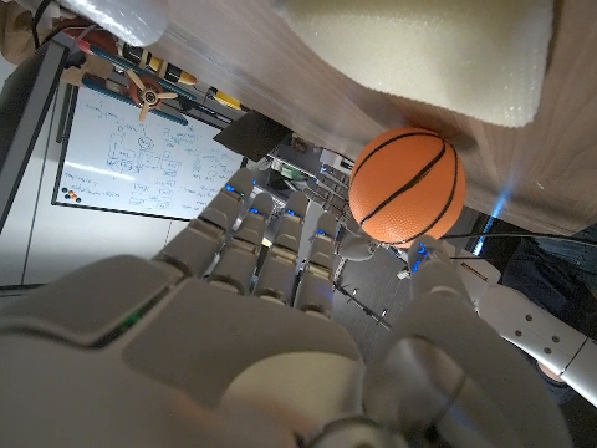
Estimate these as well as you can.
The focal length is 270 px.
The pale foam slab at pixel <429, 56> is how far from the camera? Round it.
~11 cm
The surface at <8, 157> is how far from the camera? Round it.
~53 cm
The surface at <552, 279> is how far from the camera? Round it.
~102 cm
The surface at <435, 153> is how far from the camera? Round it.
~24 cm
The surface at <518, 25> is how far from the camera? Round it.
~8 cm
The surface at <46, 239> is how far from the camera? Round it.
~210 cm
